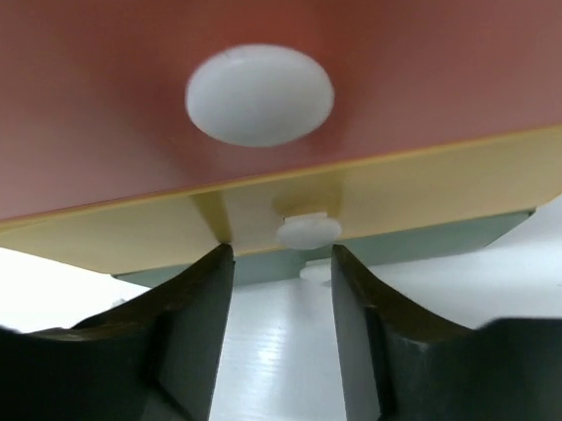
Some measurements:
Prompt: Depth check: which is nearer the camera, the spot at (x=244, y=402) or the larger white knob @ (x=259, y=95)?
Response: Looks like the larger white knob @ (x=259, y=95).

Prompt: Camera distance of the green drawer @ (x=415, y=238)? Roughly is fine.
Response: I'd estimate 18 cm.

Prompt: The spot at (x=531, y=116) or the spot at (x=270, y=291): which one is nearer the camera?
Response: the spot at (x=531, y=116)

